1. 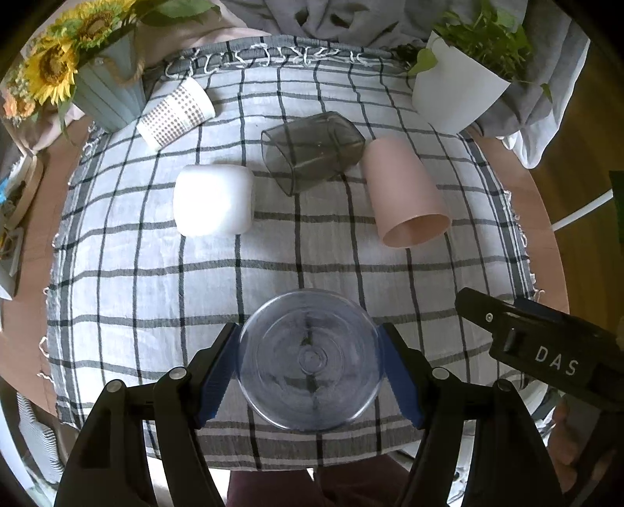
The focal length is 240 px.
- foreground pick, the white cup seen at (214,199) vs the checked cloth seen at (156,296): The white cup
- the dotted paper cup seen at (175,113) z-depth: 21.5 cm
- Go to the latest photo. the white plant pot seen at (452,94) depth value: 23.4 cm
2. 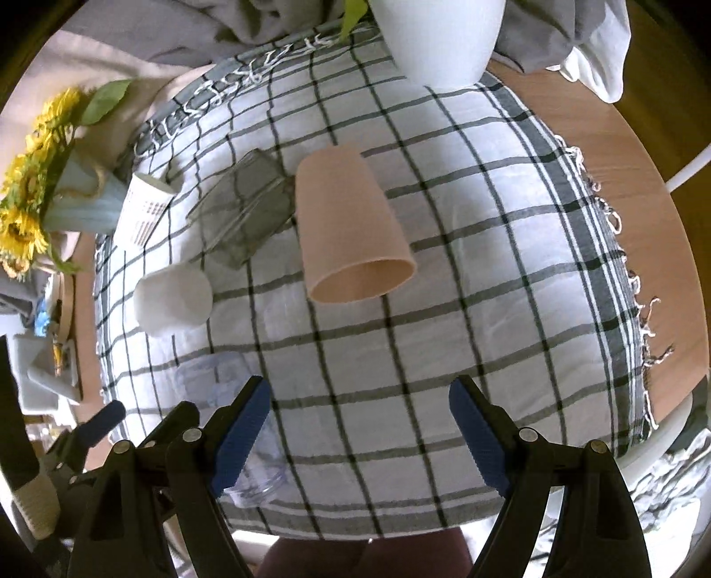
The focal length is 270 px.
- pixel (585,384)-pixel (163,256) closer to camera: Pixel (585,384)
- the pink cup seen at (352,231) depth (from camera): 15.3 cm
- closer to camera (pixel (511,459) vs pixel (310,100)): Pixel (511,459)
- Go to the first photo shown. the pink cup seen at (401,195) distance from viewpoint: 19.0 cm
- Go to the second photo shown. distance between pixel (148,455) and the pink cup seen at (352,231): 14.6 cm
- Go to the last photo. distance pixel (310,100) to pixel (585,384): 40.7 cm
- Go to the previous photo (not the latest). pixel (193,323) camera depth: 20.4 cm
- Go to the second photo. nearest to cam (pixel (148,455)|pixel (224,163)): Pixel (148,455)
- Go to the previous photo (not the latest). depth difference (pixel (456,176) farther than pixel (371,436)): 9.5 cm
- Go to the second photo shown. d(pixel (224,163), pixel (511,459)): 36.8 cm
